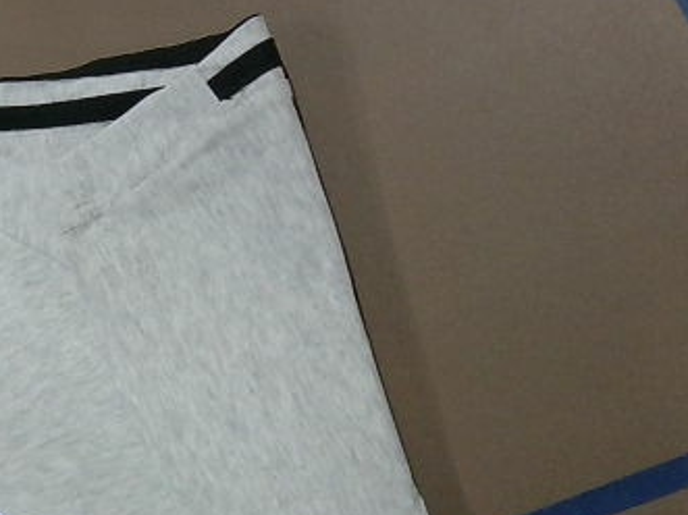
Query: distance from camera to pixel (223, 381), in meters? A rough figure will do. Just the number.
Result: 0.38
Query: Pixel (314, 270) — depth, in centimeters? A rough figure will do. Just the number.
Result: 37
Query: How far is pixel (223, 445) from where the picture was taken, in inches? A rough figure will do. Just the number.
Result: 15
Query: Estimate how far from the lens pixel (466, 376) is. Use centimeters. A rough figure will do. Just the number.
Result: 36
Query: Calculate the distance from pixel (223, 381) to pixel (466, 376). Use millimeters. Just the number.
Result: 96
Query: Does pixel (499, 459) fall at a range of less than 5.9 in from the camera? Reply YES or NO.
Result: NO
